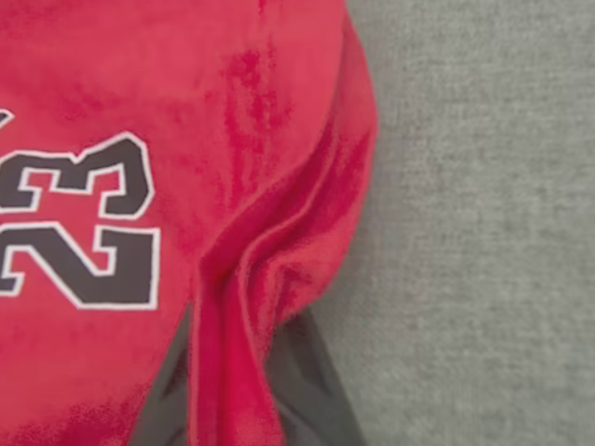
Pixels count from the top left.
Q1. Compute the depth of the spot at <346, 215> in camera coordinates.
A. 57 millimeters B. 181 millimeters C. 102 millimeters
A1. C

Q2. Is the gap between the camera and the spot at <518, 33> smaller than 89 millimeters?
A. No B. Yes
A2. A

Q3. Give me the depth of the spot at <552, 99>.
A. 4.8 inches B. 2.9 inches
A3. A

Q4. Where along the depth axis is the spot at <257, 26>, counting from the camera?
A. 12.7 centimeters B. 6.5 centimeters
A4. A

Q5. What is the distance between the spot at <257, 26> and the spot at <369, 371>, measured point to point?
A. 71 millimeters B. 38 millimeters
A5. A

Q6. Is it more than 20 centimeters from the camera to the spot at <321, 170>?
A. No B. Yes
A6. A

